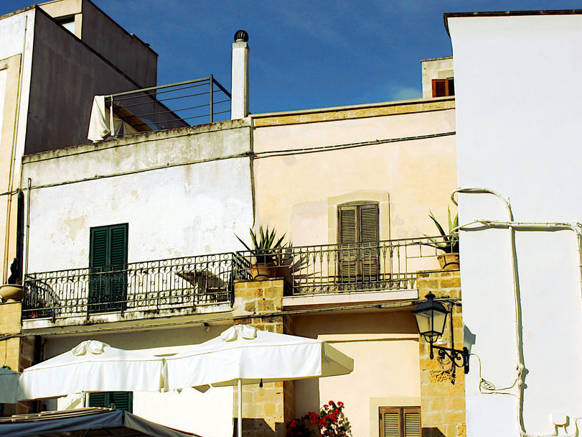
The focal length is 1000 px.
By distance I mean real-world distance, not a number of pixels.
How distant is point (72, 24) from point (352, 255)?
11000 millimetres

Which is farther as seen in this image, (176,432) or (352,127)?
(352,127)

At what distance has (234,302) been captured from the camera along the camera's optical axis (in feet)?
56.9

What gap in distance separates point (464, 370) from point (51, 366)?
575 cm

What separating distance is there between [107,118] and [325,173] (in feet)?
19.9

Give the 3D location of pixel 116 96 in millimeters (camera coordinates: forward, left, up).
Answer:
(24260, 4239, 2957)

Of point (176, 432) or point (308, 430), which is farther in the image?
point (308, 430)

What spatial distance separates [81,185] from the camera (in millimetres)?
20672

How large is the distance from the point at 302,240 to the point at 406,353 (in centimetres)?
300

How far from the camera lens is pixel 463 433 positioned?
15572mm

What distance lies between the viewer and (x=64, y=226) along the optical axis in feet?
67.5

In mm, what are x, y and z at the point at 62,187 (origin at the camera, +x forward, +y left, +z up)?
(20841, 4804, 642)

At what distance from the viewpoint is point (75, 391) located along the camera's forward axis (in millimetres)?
13029

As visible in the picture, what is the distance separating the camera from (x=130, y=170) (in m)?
20.4

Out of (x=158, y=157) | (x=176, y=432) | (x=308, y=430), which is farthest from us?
(x=158, y=157)

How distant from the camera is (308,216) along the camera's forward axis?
18806mm

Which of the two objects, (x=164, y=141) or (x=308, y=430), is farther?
(x=164, y=141)

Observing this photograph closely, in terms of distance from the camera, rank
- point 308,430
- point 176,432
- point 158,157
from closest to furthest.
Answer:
point 176,432
point 308,430
point 158,157

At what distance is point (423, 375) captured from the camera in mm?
16015

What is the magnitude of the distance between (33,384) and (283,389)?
4.54 metres

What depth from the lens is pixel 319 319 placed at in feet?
57.8

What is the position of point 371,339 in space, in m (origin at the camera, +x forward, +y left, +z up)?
(17.31, -1.39, -2.09)

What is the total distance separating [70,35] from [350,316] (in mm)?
10246
